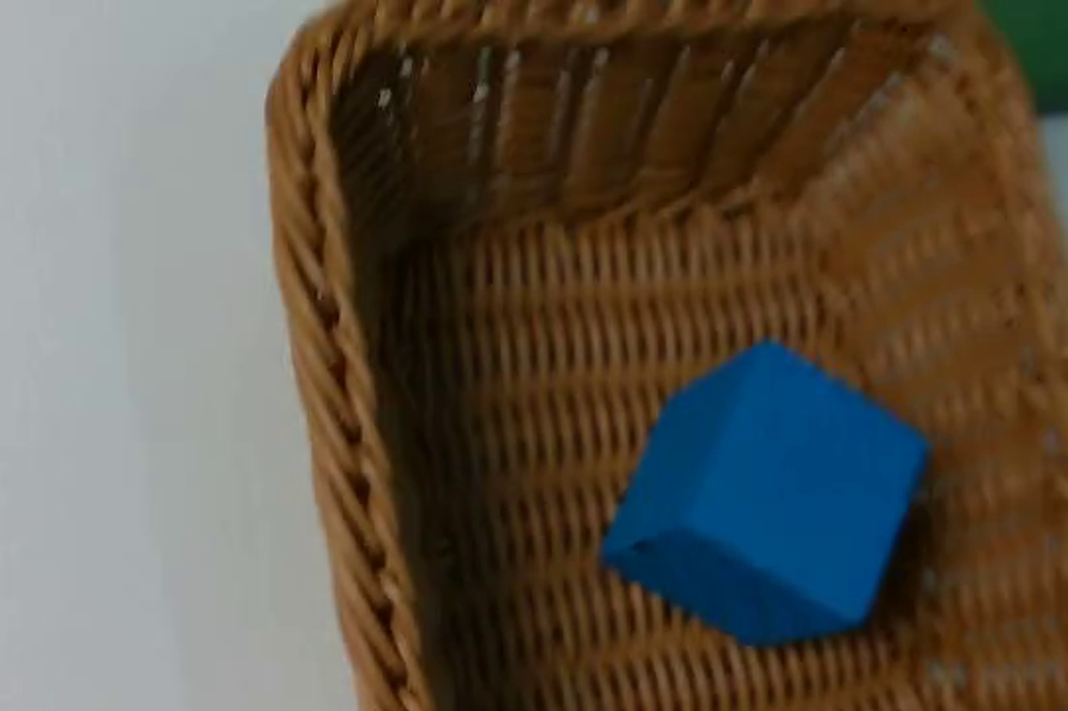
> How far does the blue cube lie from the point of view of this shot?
roughly 11.1 inches
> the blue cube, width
roughly 2.8 inches
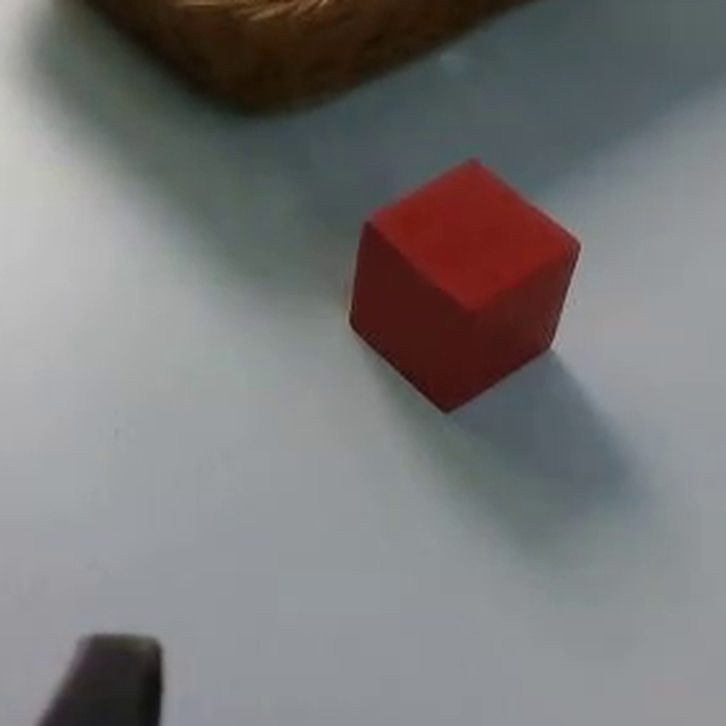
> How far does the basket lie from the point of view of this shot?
roughly 20.6 inches
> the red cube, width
roughly 2.8 inches
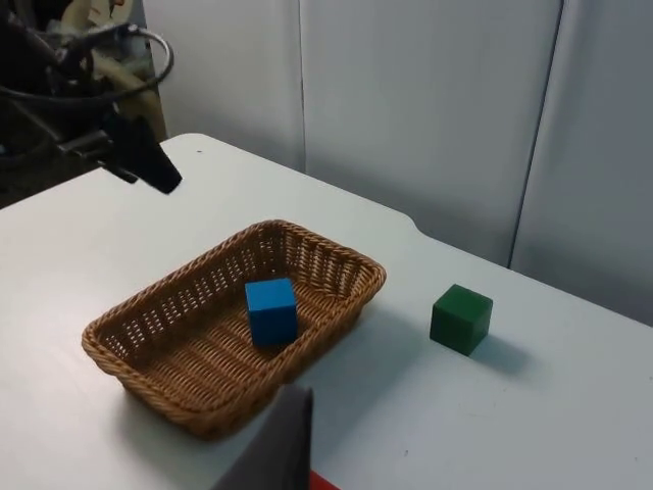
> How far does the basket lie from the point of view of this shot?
roughly 21.5 inches
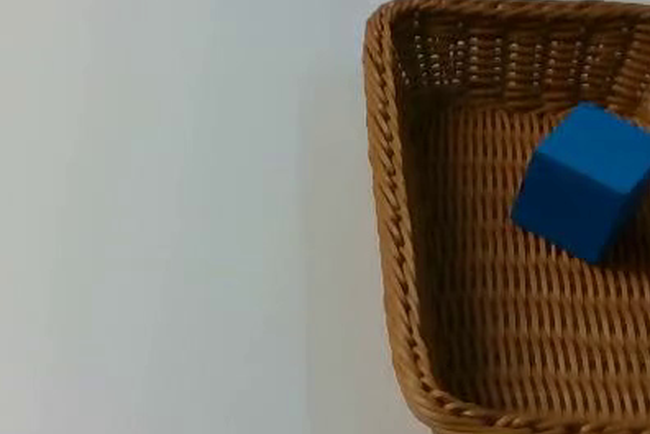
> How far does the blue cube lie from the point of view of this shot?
roughly 19.2 inches
